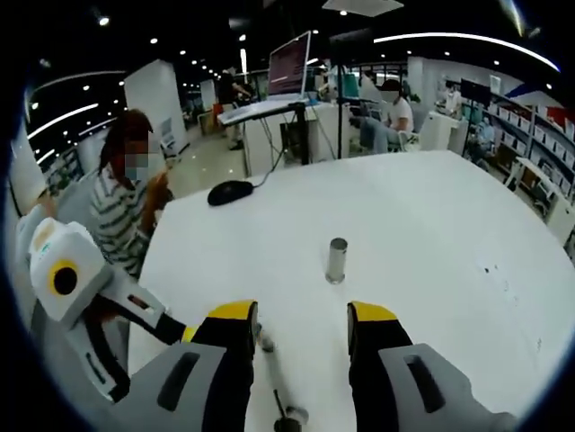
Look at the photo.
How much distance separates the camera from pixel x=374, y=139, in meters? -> Roughly 1.863m.
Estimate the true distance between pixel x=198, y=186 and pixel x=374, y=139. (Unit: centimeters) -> I get 219.9cm.
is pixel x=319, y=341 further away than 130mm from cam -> Yes
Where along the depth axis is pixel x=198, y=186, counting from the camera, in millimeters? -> Close to 2185mm.
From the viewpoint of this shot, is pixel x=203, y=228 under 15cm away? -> No
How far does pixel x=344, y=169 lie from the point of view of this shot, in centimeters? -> Looks like 49.3cm.
